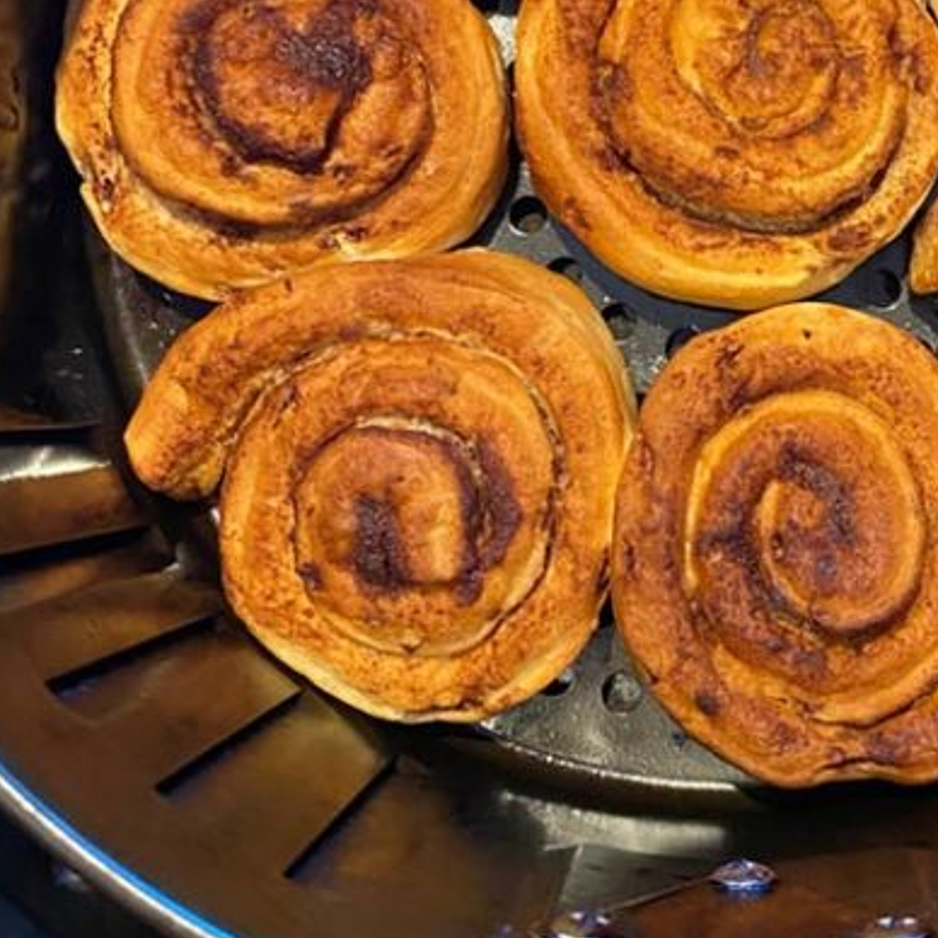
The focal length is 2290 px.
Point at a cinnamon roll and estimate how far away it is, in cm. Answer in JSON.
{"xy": [402, 472], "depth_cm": 29.7}
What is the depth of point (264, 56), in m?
0.308
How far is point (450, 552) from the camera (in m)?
0.296
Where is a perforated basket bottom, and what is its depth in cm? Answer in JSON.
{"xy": [644, 322], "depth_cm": 33.9}
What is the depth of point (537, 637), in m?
0.303
